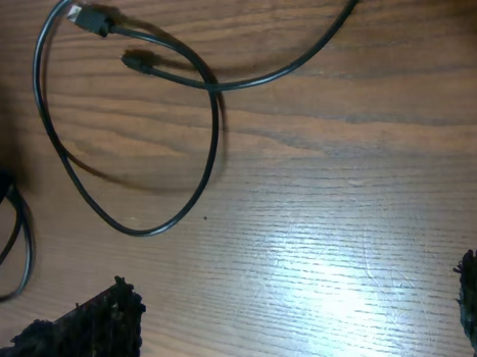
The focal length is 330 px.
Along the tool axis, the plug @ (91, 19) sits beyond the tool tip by 183 millimeters.
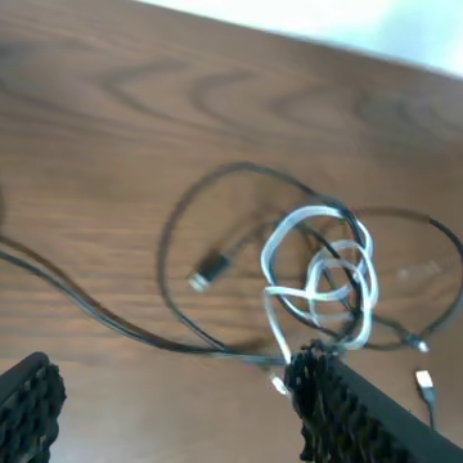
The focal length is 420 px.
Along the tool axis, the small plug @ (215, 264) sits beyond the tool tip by 269 millimeters.
